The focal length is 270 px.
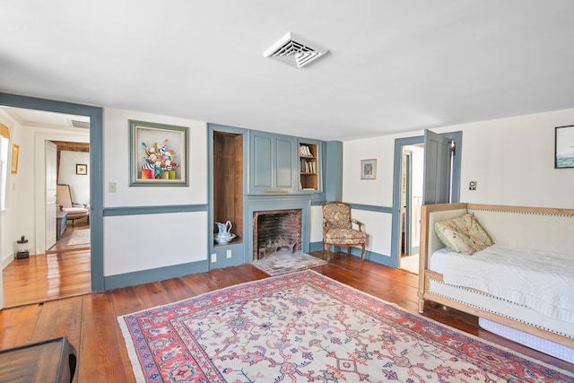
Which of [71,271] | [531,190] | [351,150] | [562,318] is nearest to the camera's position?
[562,318]

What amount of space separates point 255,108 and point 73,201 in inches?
329

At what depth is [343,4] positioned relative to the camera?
1285 mm

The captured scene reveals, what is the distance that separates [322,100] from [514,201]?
2.63 metres

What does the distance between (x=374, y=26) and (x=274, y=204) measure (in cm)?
347

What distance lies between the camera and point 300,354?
207 centimetres

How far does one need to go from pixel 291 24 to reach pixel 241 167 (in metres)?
3.03

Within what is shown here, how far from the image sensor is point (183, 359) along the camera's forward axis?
6.59 ft

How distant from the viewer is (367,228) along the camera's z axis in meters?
4.87

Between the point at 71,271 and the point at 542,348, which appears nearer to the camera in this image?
the point at 542,348

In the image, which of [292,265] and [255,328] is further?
[292,265]

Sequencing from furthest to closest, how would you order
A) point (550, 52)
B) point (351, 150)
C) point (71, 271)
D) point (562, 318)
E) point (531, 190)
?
point (351, 150), point (71, 271), point (531, 190), point (562, 318), point (550, 52)

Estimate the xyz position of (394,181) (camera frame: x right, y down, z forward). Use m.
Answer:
(1.77, -0.16, 4.44)

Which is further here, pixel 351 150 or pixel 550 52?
pixel 351 150

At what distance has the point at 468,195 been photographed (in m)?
3.59

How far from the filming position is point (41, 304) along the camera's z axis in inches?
111

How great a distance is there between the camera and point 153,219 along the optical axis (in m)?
3.53

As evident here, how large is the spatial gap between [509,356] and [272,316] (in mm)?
1976

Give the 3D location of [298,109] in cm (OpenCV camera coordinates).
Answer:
(13, -96, 314)

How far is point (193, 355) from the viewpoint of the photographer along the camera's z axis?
205 centimetres

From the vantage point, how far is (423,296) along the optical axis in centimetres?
285

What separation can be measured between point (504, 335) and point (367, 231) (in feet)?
8.43

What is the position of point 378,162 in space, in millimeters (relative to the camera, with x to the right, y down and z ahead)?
(1609, -502, 4691)
